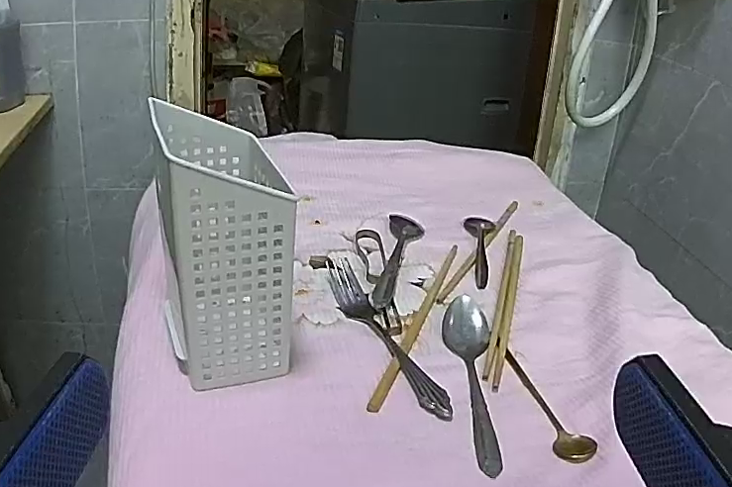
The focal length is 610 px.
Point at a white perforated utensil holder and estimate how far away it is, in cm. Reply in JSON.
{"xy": [225, 204], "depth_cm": 33.0}
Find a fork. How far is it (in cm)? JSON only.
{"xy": [347, 289], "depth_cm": 50.4}
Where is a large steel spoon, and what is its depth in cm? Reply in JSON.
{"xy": [468, 329], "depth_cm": 44.2}
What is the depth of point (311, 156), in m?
0.72
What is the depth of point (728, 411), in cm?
37.4
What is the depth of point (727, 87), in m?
0.84
